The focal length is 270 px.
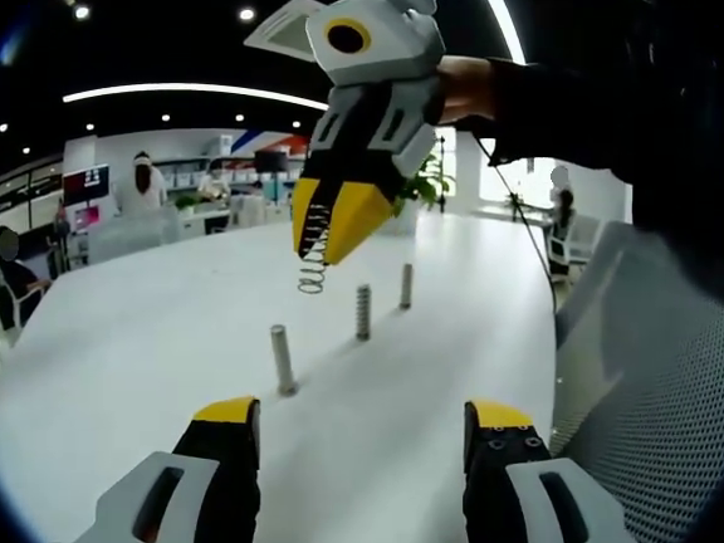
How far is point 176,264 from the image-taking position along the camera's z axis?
1.919 ft

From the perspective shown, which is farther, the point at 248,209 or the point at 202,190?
the point at 202,190

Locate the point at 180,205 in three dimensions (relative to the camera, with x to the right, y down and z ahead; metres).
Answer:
(-2.263, -0.831, 2.686)

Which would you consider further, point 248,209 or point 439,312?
point 248,209

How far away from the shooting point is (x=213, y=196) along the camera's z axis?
3.126 metres

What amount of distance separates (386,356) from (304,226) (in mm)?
152

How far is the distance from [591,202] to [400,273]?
442.8cm

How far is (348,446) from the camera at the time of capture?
14.4cm

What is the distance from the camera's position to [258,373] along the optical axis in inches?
8.35

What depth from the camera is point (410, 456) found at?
0.135 metres

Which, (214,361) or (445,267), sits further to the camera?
(445,267)

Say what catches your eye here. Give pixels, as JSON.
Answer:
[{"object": "dangling spring", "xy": [312, 257]}]

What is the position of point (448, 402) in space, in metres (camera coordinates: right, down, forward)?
(0.066, 0.102, 0.181)

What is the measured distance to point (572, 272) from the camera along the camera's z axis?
103.94 inches

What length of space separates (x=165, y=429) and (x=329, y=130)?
0.814 ft

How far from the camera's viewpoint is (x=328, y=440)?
14.8 centimetres

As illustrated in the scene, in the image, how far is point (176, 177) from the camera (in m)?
3.434

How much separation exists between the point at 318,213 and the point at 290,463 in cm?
15.6
